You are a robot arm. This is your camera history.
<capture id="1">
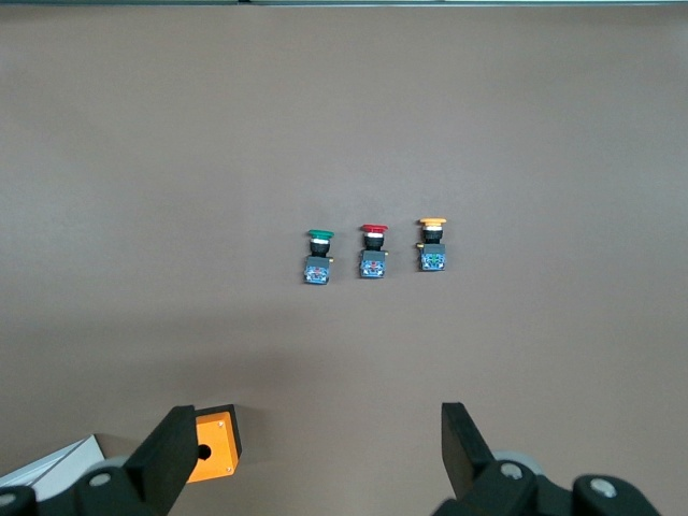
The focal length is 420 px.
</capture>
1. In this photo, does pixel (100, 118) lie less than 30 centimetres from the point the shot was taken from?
no
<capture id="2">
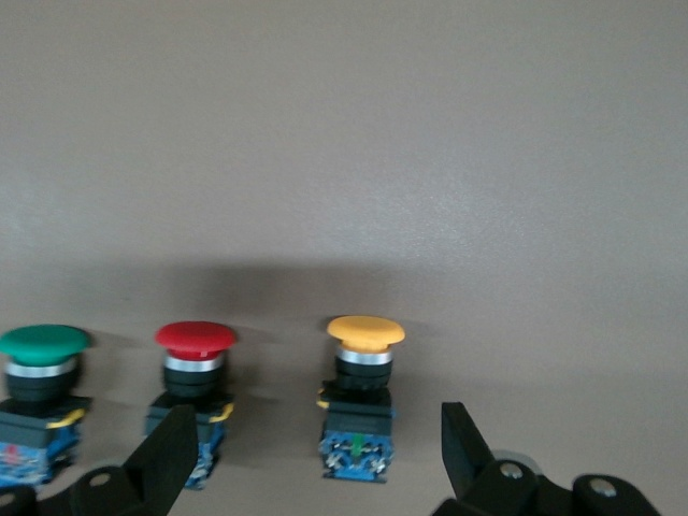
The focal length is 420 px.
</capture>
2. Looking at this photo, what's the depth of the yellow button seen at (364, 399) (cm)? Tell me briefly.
Roughly 21.0 centimetres from the viewpoint.
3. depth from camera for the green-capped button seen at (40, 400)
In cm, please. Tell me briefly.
Roughly 21.4 centimetres from the viewpoint.
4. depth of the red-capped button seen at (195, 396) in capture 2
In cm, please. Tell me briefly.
That's 21.2 centimetres.
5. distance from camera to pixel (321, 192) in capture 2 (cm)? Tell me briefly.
Depth: 23.0 centimetres.
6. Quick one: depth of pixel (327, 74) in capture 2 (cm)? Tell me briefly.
Close to 22.8 centimetres.
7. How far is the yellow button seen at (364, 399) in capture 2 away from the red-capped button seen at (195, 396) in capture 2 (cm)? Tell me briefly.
Just about 8.7 centimetres.
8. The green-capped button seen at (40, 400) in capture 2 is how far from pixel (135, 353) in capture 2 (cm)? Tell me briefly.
4.9 centimetres
